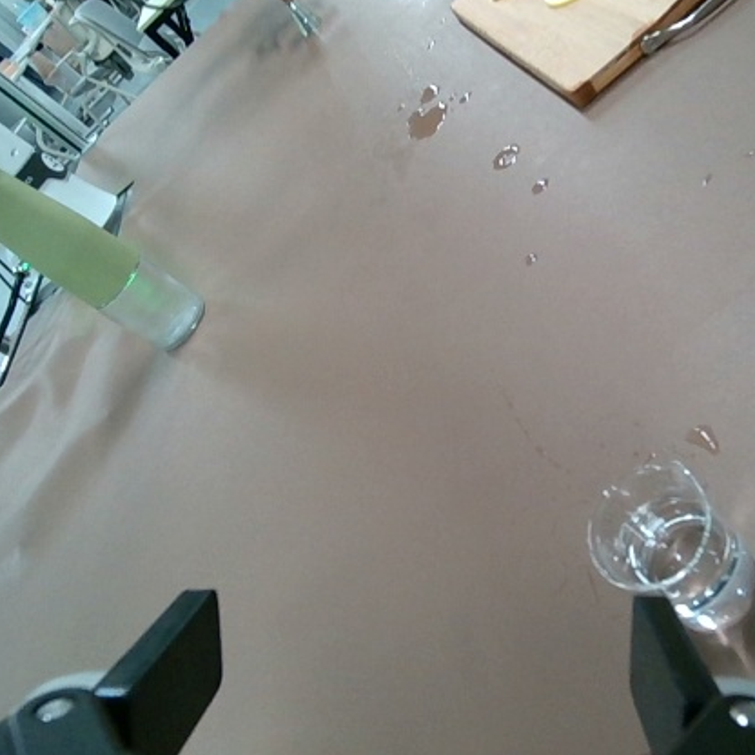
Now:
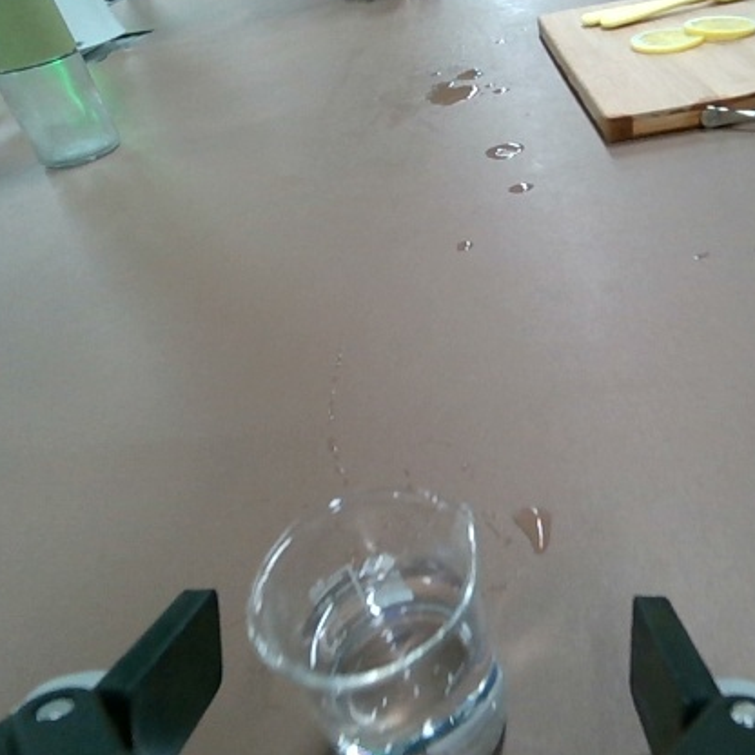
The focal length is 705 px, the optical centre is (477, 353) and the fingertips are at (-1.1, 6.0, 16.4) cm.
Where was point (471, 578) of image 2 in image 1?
[699, 494]
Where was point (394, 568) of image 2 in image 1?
[648, 511]
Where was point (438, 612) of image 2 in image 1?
[683, 521]
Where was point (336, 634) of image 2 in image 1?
[637, 558]
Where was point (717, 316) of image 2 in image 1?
[743, 225]
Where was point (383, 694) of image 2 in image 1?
[685, 580]
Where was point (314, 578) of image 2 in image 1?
[613, 535]
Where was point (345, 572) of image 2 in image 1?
[624, 525]
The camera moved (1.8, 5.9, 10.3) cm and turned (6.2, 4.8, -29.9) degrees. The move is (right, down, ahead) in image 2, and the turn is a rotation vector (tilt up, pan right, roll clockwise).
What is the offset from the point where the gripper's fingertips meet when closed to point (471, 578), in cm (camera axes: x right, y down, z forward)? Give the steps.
In image 1: (699, 494)
Lens distortion: small
With the camera's turn undone = (699, 494) rotated by (-6.2, -4.8, 29.9) degrees = (524, 649)
Disparity in y = 649 - 578 = 71 px
Pixels from centre = 649 - 353 = 296 px
Depth = (focal length * move down - pixels from centre * move ahead) / disparity = (705 * 5.9 - 296 * 10.3) / 71 = (4159.5 - 3048.8) / 71 = 1110.7 / 71 = 15.6 cm
Right of the camera = (x - centre x) * depth / focal length = (471 - 477) * 15.6 / 705 = -0.1 cm
Down from the camera = (y - centre y) * depth / focal length = (578 - 353) * 15.6 / 705 = 5.0 cm
From the fingertips = (right, down, depth) - fingertips = (-0.1, 5.0, 15.6) - (-1.1, 6.0, 16.4) = (1.0, -1.0, -0.8) cm
Between the fingers? maybe
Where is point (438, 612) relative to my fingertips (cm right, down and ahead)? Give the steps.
In image 1: (683, 521)
Lens distortion: small
With the camera's turn undone = (683, 521) rotated by (-6.2, -4.8, 29.9) degrees = (497, 666)
Disparity in x = 497 - 438 = 59 px
Pixels from centre = 497 - 477 = 20 px
Depth = (focal length * move right - pixels from centre * move ahead) / disparity = (705 * 1.8 - 20 * 10.3) / 59 = (1269 - 206) / 59 = 1063 / 59 = 18.0 cm
Right of the camera = (x - centre x) * depth / focal length = (438 - 477) * 18.0 / 705 = -1.0 cm
Down from the camera = (y - centre y) * depth / focal length = (612 - 353) * 18.0 / 705 = 6.6 cm
From the fingertips = (right, down, depth) - fingertips = (-1.0, 6.6, 18.0) - (-1.1, 6.0, 16.4) = (0.1, 0.6, 1.6) cm
Between the fingers? no
